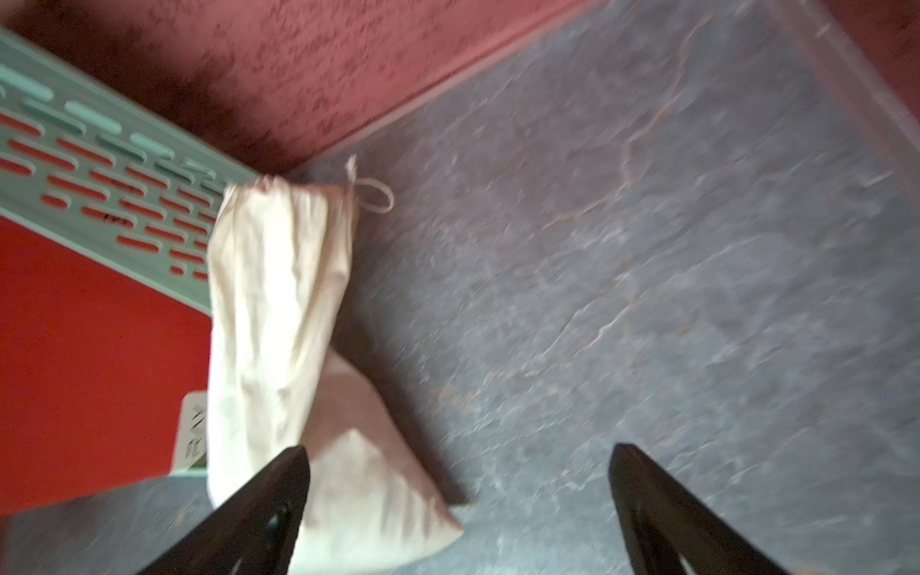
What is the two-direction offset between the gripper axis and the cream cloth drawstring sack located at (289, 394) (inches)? 4.4in left / 2.8in down.
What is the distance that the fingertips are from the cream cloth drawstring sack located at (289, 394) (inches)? 6.5in.
